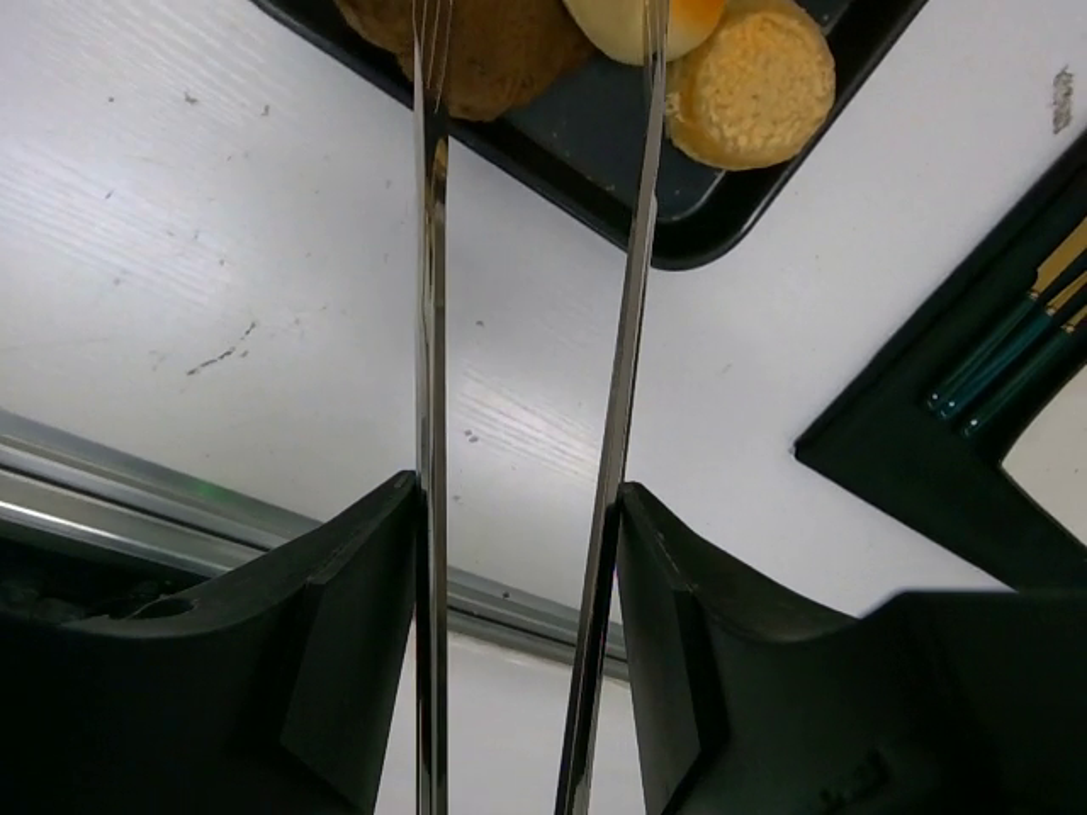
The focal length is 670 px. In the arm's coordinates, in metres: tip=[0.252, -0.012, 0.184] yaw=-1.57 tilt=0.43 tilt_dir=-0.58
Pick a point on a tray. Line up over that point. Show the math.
Tray: at (580, 160)
Going straight down, the gripper lands at: (437, 262)
Offset right in the image: about 0.064 m
Offset up in the image: about 0.040 m
Image right, in the arm's axes = (cos(yaw), sin(yaw)) = (cos(-1.57), sin(-1.57)) = (0.001, -1.000)
Image up, in the arm's axes = (-sin(yaw), cos(yaw)) = (1.000, 0.001)
Move = offset right * image right + offset up * image up = 0.064 * (0.001, -1.000) + 0.040 * (1.000, 0.001) = (0.040, -0.064) m
New position = tip + move = (0.252, -0.012) + (0.040, -0.064) = (0.292, -0.076) m
Distance to move = sqrt(0.040^2 + (-0.064)^2) = 0.075 m
Lined up before moving (within 0.02 m)? 0.075 >= 0.02, so no
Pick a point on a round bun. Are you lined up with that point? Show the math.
Round bun: at (753, 92)
Going straight down, the gripper lands at: (437, 262)
Offset right in the image: about 0.120 m
Offset up in the image: about 0.070 m
Image right, in the arm's axes = (cos(yaw), sin(yaw)) = (cos(-1.57), sin(-1.57)) = (0.001, -1.000)
Image up, in the arm's axes = (-sin(yaw), cos(yaw)) = (1.000, 0.001)
Move = offset right * image right + offset up * image up = 0.120 * (0.001, -1.000) + 0.070 * (1.000, 0.001) = (0.070, -0.120) m
New position = tip + move = (0.252, -0.012) + (0.070, -0.120) = (0.322, -0.132) m
Distance to move = sqrt(0.070^2 + (-0.120)^2) = 0.139 m
Lined up (within 0.02 m)? 0.139 >= 0.02, so no
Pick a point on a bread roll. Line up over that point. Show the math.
Bread roll: at (512, 46)
Going straight down, the gripper lands at: (437, 262)
Offset right in the image: about 0.025 m
Offset up in the image: about 0.085 m
Image right, in the arm's axes = (cos(yaw), sin(yaw)) = (cos(-1.57), sin(-1.57)) = (0.001, -1.000)
Image up, in the arm's axes = (-sin(yaw), cos(yaw)) = (1.000, 0.001)
Move = offset right * image right + offset up * image up = 0.025 * (0.001, -1.000) + 0.085 * (1.000, 0.001) = (0.085, -0.025) m
New position = tip + move = (0.252, -0.012) + (0.085, -0.025) = (0.337, -0.037) m
Distance to move = sqrt(0.085^2 + (-0.025)^2) = 0.089 m
Lined up before moving (within 0.02 m)? 0.089 >= 0.02, so no
